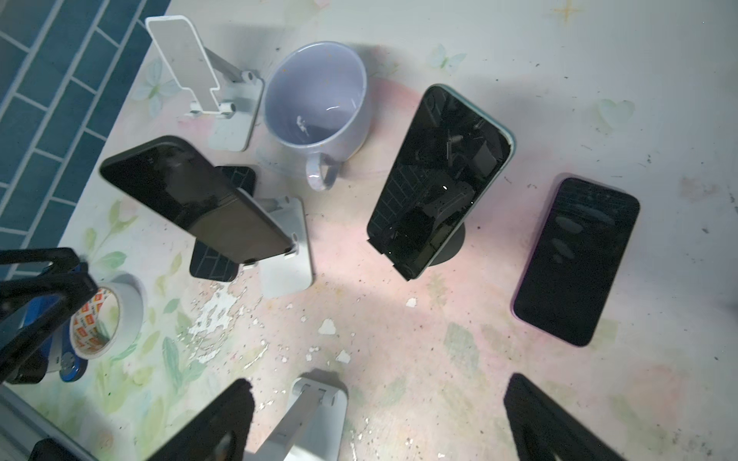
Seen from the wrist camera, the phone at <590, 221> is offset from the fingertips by 21.4 cm to the right.
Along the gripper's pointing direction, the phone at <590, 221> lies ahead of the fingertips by 17.1 cm.
